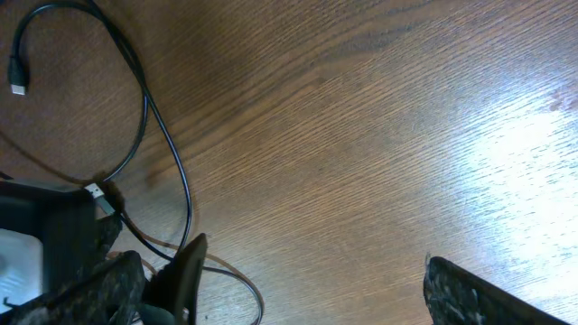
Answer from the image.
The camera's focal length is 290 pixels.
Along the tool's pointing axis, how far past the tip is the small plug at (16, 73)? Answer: It's 5.8 in.
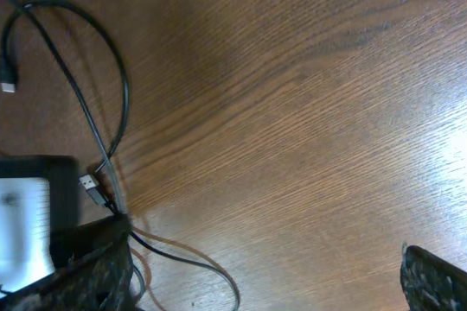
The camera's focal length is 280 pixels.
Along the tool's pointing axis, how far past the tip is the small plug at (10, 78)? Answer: It's 5.9 in.
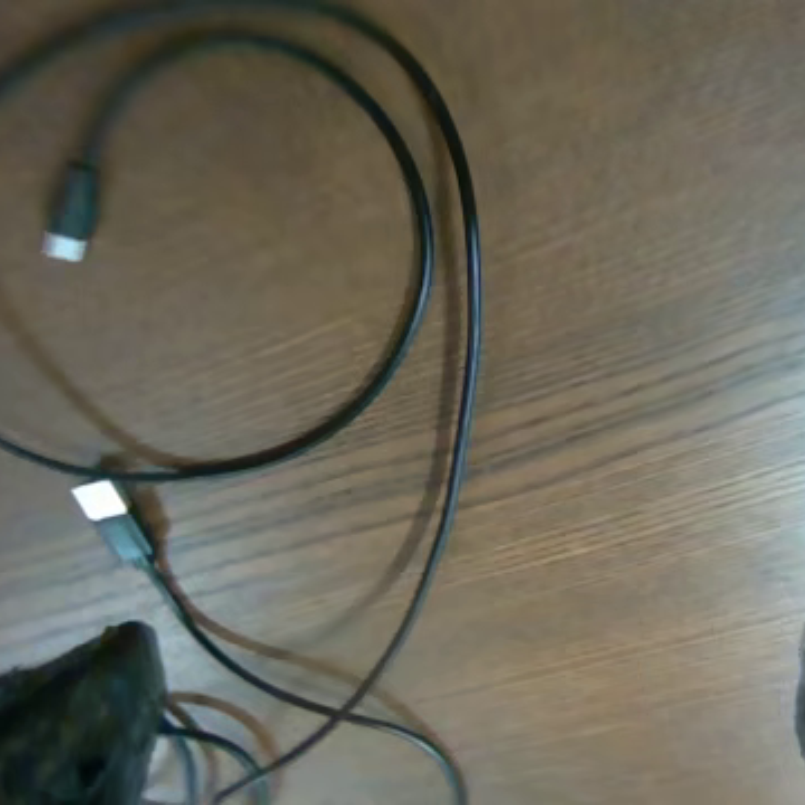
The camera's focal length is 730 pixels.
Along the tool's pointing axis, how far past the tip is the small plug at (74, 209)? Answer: It's 5.2 in.
